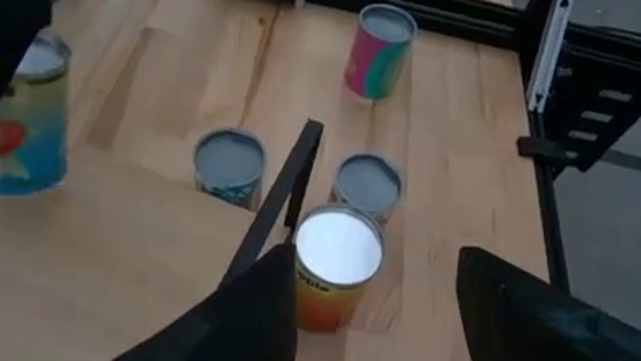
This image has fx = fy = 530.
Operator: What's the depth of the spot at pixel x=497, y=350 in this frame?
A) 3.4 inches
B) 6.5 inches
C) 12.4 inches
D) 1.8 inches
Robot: A
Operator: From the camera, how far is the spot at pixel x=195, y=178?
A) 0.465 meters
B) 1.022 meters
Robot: A
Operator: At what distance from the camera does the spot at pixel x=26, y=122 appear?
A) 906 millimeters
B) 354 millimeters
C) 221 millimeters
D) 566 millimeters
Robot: B
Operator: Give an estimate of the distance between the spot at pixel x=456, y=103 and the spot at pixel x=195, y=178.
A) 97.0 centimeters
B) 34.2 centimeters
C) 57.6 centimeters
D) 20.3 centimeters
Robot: B
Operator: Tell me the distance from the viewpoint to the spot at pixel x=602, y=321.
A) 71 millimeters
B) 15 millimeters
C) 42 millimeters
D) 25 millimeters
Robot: A
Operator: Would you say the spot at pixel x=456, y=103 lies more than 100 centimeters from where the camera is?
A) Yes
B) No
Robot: B
